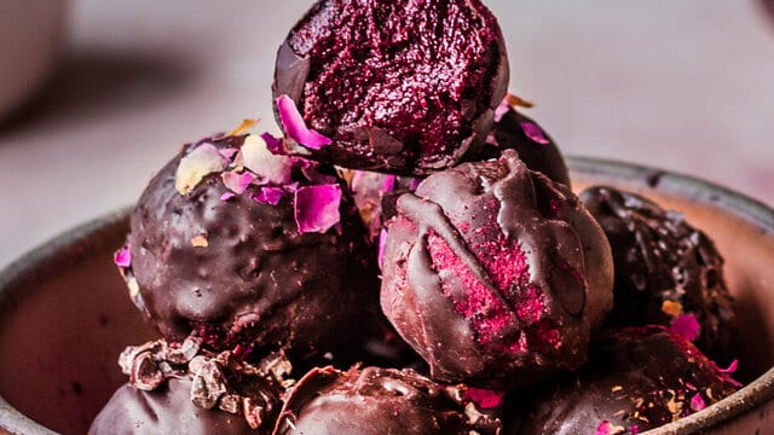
Q: Does the chocolate truffle at pixel (252, 249) fit in 0.02 metres of space side to side? Reply YES or NO.
A: NO.
Q: Ignore everything else; how wide is the pink dusted truffle at pixel (496, 273)? Use a full sentence.
A: The real-world width of the pink dusted truffle at pixel (496, 273) is close to 0.031 metres.
Q: For the log: distance between the pink dusted truffle at pixel (496, 273) and the truffle pile at pixel (400, 270)? Use a full sentence.
A: Going straight from the pink dusted truffle at pixel (496, 273) to the truffle pile at pixel (400, 270) covers 0.014 metres.
